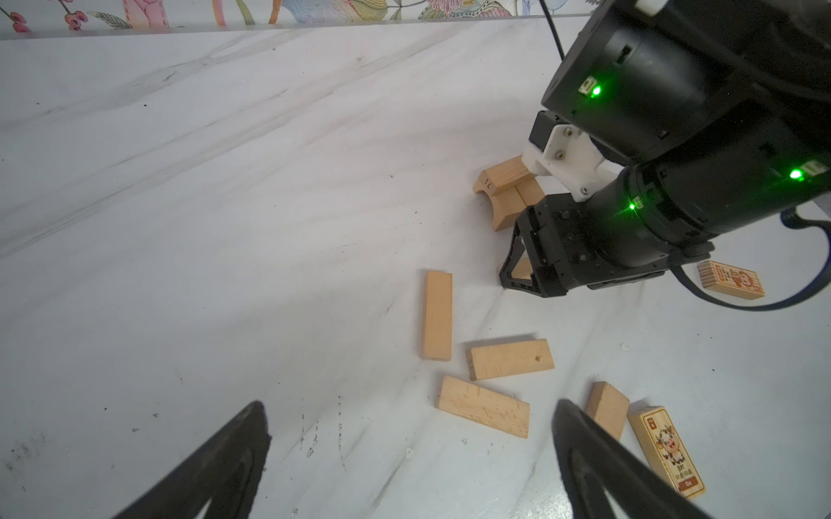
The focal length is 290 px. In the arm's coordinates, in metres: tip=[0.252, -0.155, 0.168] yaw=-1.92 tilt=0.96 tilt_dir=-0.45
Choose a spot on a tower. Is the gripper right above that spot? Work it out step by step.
Tower: pixel (505, 186)
Where the gripper would land: (379, 418)
Error right in the image ≈ 0.121 m
Error up in the image ≈ 0.200 m
Image right, in the arm's axes = (cos(yaw), sin(yaw)) = (cos(-1.92), sin(-1.92)) = (-0.342, -0.940)
Image up, in the arm's axes = (-sin(yaw), cos(yaw)) = (0.940, -0.342)
Move = error right · image right + error up · image up = 0.121 · (-0.342, -0.940) + 0.200 · (0.940, -0.342) = (0.147, -0.182) m
Target = tip + move = (0.252, -0.155) + (0.147, -0.182) = (0.399, -0.337) m
Distance to move = √(0.147² + (-0.182)²) = 0.234 m
Lined up (within 0.02 m)? 0.234 ≥ 0.02, so no
